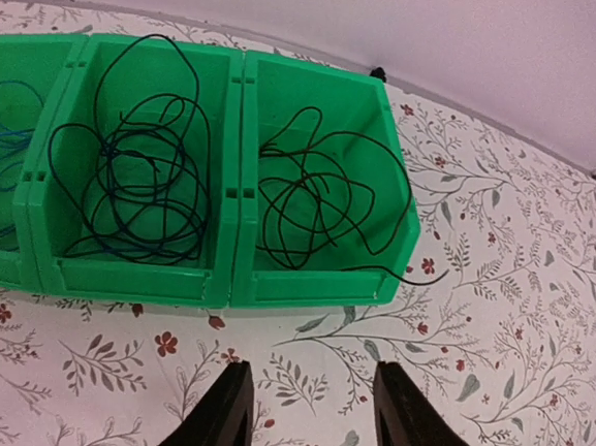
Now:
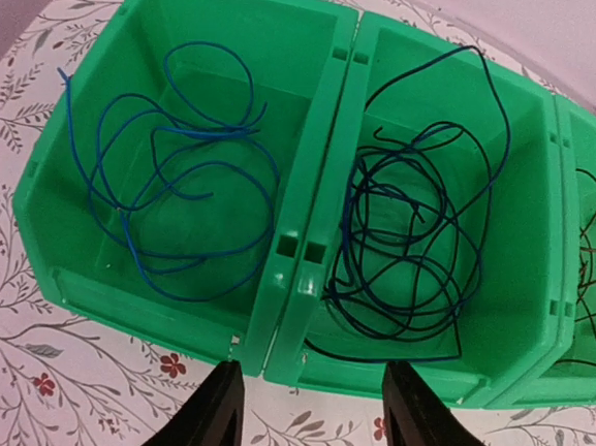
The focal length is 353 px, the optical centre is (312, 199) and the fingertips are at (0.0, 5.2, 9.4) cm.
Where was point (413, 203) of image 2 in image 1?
[149, 159]
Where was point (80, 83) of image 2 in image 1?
out of view
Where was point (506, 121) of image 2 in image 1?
[196, 77]
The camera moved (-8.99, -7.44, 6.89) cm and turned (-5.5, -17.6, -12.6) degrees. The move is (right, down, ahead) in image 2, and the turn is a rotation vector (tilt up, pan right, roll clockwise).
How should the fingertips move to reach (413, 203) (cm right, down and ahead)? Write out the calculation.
In image 1: (149, 159)
Lens distortion: too large to triangulate
Estimated depth: about 19.6 cm
Right of the camera: about 5.8 cm
Down from the camera: about 0.2 cm
Offset = (right, down, depth) - fingertips = (5.8, 0.2, 19.6) - (0.0, 5.2, 9.4) = (5.8, -5.0, 10.2) cm
Between the fingers? no
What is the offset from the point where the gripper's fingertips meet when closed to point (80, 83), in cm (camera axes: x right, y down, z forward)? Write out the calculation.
In image 1: out of view, so can't triangulate
Estimated depth: about 12.9 cm
Right of the camera: about -10.5 cm
Down from the camera: about -5.3 cm
Offset = (right, down, depth) - fingertips = (-10.5, -5.3, 12.9) - (0.0, 5.2, 9.4) = (-10.5, -10.5, 3.5) cm
Between the fingers? no
